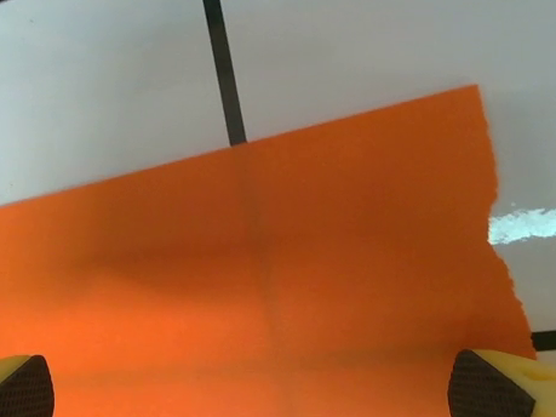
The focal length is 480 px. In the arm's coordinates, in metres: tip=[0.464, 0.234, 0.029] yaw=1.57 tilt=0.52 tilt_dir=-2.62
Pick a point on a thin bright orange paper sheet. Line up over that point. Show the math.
Thin bright orange paper sheet: pixel (248, 314)
Where the gripper would land: (268, 352)
Gap right in the image ≈ -0.005 m
Gap up in the image ≈ 0.009 m
Image right, in the arm's axes = (cos(yaw), sin(yaw)) = (cos(1.57), sin(1.57)) = (0.001, 1.000)
Image up, in the arm's axes = (-sin(yaw), cos(yaw)) = (-1.000, 0.001)
Move = gap right × image right + gap up × image up = -0.005 × (0.001, 1.000) + 0.009 × (-1.000, 0.001) = (-0.009, -0.005) m
Goal = tip + move = (0.464, 0.234) + (-0.009, -0.005) = (0.455, 0.229) m
Length of the move = √((-0.009)² + (-0.005)²) = 0.010 m
Lined up already (within 0.02 m)? 0.010 < 0.02, so yes
